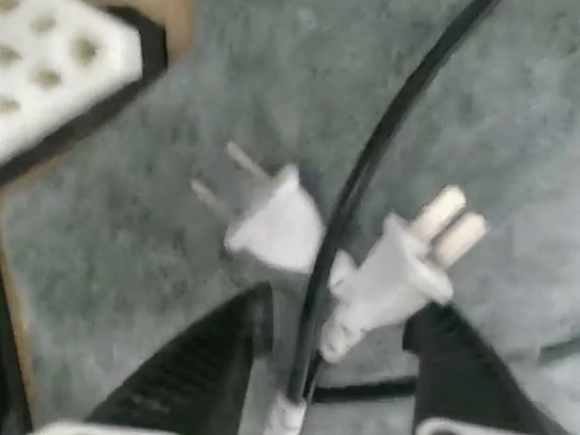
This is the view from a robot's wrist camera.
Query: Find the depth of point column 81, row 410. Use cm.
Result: 15.2 centimeters.
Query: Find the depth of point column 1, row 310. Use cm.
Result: 13.4 centimeters.
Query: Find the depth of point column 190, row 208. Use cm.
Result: 12.7 centimeters.
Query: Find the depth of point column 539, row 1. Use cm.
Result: 10.9 centimeters.
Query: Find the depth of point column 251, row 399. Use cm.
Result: 15.2 centimeters.
